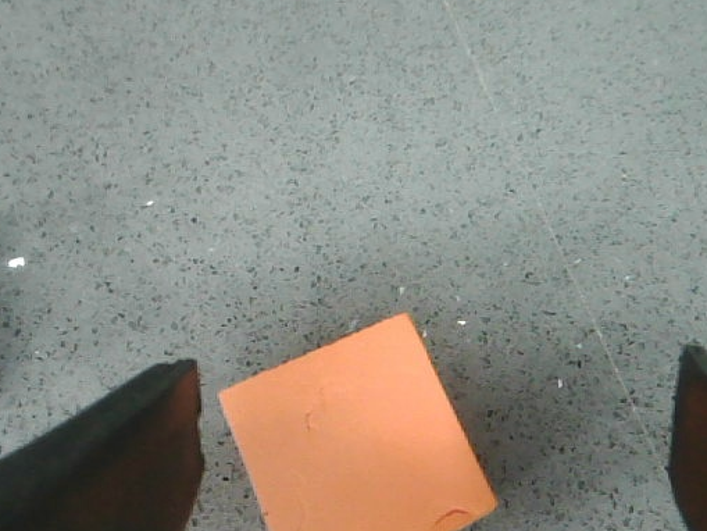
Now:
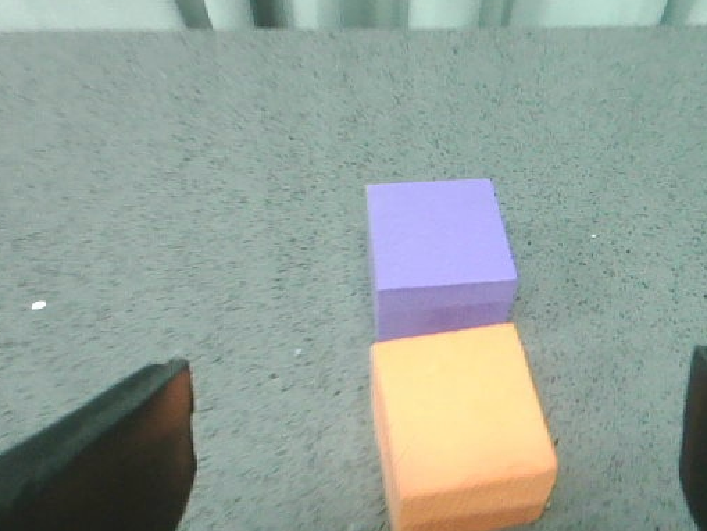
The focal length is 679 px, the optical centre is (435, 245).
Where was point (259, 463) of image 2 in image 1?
out of view
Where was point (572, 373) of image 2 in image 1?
hidden
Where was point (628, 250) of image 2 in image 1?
[192, 220]
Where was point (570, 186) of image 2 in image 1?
[113, 130]
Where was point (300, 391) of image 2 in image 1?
out of view
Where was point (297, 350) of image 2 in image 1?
out of view
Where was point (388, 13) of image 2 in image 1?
out of view
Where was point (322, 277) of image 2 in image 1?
out of view
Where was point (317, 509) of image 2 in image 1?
out of view
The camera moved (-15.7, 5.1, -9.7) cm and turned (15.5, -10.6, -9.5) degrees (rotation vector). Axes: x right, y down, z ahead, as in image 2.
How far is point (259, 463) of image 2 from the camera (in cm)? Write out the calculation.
In image 1: out of view, so can't triangulate
Estimated depth ≈ 29.4 cm
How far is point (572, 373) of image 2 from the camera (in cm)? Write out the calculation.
In image 1: hidden, so can't triangulate
Estimated depth ≈ 33.0 cm
